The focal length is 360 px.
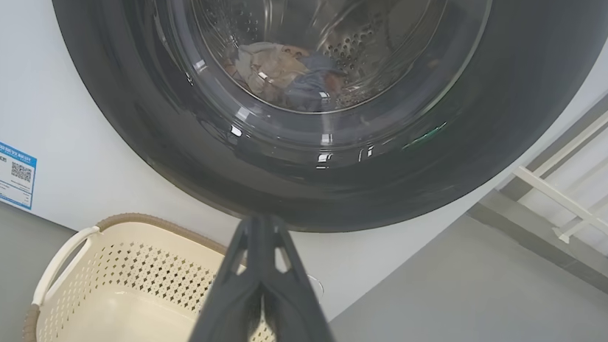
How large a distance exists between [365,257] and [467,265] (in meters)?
0.721

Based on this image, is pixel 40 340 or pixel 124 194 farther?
pixel 124 194

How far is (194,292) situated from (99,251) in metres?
0.149

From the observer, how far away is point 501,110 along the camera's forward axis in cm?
33.3

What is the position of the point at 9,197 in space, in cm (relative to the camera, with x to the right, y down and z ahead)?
(-41.2, 3.9, 46.1)

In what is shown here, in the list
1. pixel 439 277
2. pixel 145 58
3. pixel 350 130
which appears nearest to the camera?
pixel 145 58

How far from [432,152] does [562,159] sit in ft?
3.255

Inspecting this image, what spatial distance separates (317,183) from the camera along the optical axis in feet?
1.307

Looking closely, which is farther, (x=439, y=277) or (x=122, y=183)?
(x=439, y=277)

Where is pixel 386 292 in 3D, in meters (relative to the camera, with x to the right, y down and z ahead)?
(0.179, 0.267, 0.816)

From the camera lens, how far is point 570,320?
1.164m

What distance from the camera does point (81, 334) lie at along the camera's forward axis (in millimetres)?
431

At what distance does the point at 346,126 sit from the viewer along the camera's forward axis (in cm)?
41.7

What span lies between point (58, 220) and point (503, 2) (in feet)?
1.933

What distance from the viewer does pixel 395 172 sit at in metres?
0.383

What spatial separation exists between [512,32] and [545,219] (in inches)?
45.13

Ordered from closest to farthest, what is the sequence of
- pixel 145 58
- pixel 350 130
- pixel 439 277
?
pixel 145 58
pixel 350 130
pixel 439 277

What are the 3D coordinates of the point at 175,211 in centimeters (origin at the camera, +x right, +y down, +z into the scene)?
(-17.1, 5.4, 46.6)

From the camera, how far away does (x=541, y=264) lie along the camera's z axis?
1.240 metres

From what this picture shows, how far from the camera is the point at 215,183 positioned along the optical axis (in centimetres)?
38.4

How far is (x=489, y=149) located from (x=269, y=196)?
8.75 inches

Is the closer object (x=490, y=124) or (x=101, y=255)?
(x=490, y=124)

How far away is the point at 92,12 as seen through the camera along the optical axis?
28.7cm
